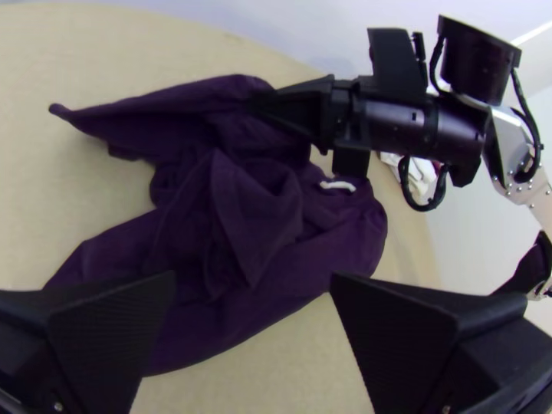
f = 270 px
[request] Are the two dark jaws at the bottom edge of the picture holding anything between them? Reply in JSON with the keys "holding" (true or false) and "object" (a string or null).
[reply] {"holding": false, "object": null}
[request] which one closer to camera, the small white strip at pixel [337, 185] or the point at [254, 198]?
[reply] The point at [254, 198]
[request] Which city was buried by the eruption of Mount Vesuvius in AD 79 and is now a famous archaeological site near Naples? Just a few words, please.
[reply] Pompeii, in Italy
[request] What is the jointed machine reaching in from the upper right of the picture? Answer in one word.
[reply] Robot
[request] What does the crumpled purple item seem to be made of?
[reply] It seems to be made of soft fabric.
